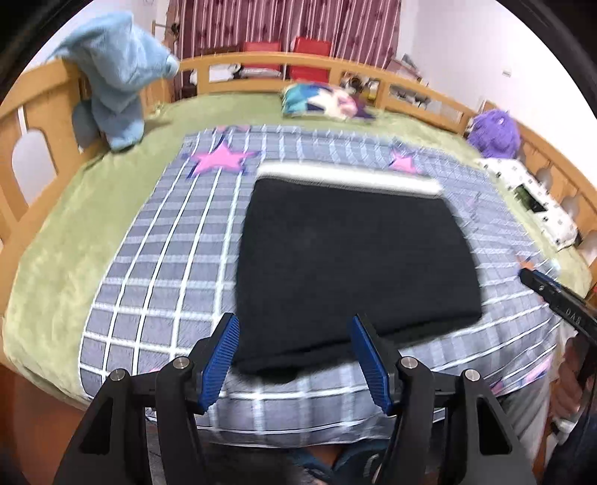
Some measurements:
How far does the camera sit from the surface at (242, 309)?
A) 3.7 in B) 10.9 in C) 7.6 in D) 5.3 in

C

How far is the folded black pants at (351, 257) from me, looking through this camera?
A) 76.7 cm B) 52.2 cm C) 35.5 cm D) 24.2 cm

D

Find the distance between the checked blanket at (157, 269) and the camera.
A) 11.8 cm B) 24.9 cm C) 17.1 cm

B

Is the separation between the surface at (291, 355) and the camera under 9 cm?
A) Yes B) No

B

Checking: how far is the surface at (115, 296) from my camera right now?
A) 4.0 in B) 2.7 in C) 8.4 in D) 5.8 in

C

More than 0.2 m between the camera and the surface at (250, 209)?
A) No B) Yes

B

